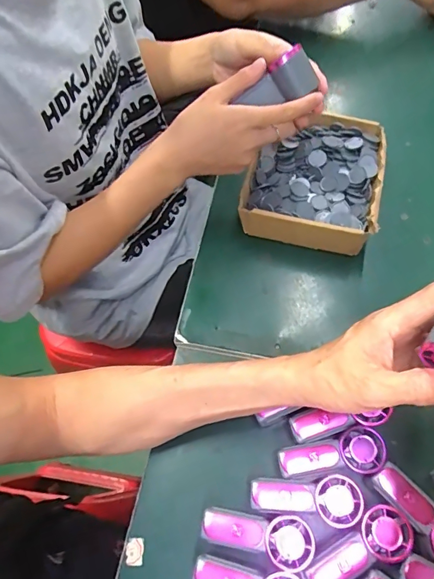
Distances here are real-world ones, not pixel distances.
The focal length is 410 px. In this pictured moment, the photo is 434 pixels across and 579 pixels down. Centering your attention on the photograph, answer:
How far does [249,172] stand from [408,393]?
1.003 feet

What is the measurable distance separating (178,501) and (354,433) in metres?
0.18

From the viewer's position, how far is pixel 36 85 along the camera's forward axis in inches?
14.40

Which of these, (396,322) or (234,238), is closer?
(396,322)

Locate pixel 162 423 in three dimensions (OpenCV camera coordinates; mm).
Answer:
(-50, 124, 380)

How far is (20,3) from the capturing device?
341mm

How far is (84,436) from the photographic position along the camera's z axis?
15.27 inches

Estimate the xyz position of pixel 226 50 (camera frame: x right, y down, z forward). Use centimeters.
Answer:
(1.0, -27.0, 46.6)

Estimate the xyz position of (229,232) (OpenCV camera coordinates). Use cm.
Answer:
(1.5, -7.1, 51.8)

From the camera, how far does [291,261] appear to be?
49.5 centimetres

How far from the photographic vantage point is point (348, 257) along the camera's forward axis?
1.608 feet

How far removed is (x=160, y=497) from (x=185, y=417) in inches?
3.79

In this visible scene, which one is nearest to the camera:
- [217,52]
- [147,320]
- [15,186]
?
[15,186]

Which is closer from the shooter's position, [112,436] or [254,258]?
[112,436]

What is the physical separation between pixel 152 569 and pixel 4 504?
0.791 feet

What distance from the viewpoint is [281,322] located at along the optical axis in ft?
1.55

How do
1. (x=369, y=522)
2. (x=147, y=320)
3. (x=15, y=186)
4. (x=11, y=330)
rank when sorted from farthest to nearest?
(x=11, y=330) → (x=147, y=320) → (x=15, y=186) → (x=369, y=522)

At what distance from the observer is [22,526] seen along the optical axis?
47.3 centimetres

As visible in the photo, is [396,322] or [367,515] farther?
[367,515]

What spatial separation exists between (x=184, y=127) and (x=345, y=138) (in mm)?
215

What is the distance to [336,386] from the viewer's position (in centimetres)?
31.2

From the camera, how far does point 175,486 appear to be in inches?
16.01

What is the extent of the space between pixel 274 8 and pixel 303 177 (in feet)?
1.16
